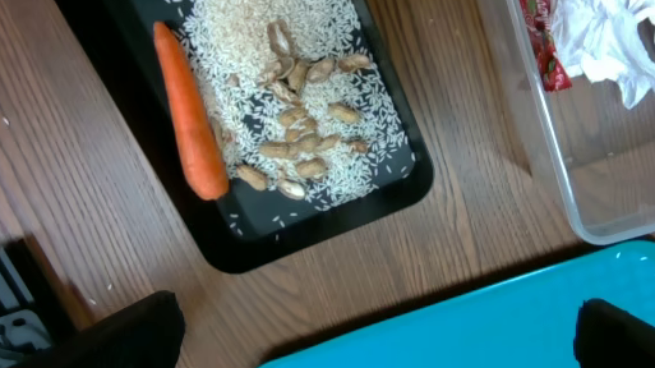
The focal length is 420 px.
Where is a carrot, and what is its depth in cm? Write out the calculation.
Location: (202, 160)
Opposite edges: (155, 22), (214, 198)
Apparent size = sqrt((214 - 155)^2 + (198 - 22)^2) = 186 px
Physical size ≈ 13.5 cm
Distance = focal length * physical size / apparent size = 420 * 13.5 / 186 = 30.5 cm
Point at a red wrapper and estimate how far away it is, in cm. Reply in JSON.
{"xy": [553, 76], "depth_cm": 27.9}
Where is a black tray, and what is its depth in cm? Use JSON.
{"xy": [111, 24], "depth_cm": 30.0}
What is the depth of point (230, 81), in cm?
31.2
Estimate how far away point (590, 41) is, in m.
0.28
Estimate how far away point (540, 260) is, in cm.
36.7
